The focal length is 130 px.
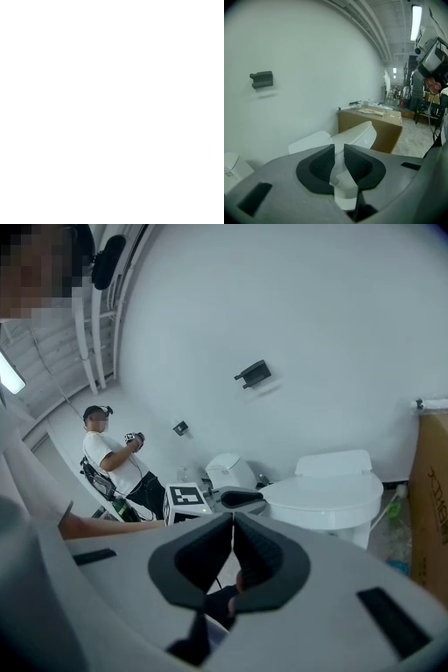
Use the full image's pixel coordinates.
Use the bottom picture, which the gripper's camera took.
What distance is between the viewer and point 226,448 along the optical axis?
1373 millimetres

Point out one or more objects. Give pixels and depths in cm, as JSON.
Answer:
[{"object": "tank", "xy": [334, 462], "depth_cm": 55.9}]

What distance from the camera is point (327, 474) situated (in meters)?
0.545

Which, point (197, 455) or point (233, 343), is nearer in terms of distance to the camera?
point (233, 343)

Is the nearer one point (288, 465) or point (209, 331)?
point (209, 331)

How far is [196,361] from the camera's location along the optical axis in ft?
2.890

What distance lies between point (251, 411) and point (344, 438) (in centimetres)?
62.5

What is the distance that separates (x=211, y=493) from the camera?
267 mm

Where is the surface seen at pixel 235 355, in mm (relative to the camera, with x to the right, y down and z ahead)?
(59, -556, 698)

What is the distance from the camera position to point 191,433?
5.255ft

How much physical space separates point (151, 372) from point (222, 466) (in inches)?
52.20

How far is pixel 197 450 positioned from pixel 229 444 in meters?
0.663

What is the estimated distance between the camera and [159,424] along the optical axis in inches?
80.00

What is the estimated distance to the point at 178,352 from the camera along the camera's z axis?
906 millimetres

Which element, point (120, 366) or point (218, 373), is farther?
point (120, 366)

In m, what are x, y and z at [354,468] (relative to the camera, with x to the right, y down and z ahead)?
(0.615, 0.098, 0.454)

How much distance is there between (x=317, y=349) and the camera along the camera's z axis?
0.436 meters

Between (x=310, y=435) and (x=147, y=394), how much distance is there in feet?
6.464
